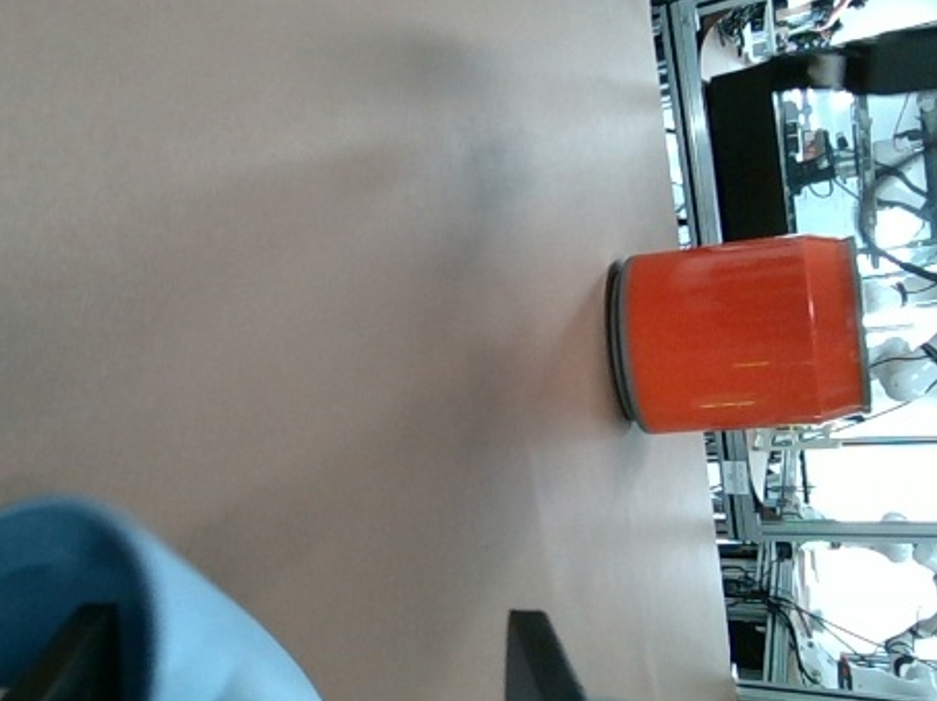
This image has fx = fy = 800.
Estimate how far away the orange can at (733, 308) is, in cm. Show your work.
Actual size ~ 16.2 cm
Edges: (728, 244), (744, 427)
Apparent size = sqrt((744 - 728)**2 + (427 - 244)**2) = 184 px
Distance from the camera = focal length * actual size / apparent size = 800 * 16.2 / 184 = 70.4 cm
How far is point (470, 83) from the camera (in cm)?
49.4
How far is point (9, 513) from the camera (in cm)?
15.9
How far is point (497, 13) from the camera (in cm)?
54.8
